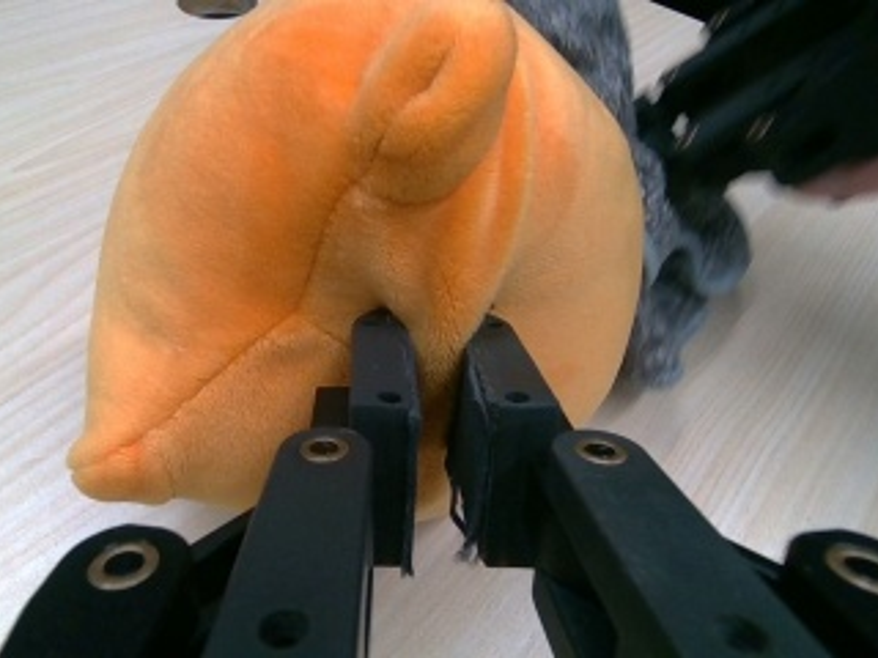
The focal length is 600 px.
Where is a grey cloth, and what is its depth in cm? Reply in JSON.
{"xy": [684, 261], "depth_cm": 19.3}
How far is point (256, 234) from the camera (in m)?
0.096
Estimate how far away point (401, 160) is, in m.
0.090
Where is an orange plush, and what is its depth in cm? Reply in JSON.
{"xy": [344, 193], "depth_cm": 9.2}
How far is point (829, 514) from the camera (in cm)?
18.5
